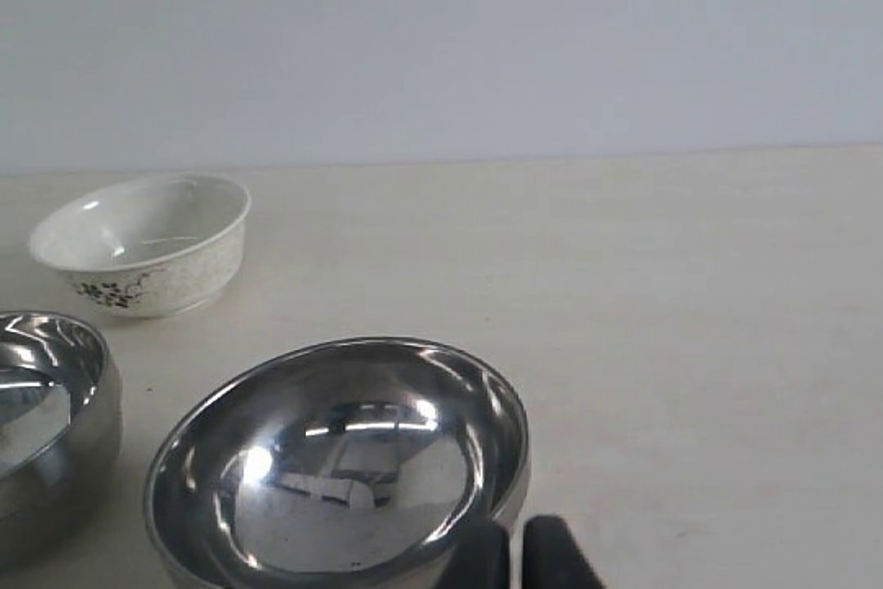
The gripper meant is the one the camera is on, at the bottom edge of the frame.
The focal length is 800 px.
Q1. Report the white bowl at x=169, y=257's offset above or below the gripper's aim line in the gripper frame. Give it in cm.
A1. 3.3 centimeters down.

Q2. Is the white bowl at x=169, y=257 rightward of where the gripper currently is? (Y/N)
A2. N.

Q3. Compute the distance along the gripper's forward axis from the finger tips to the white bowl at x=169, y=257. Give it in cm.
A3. 34.4 centimeters.

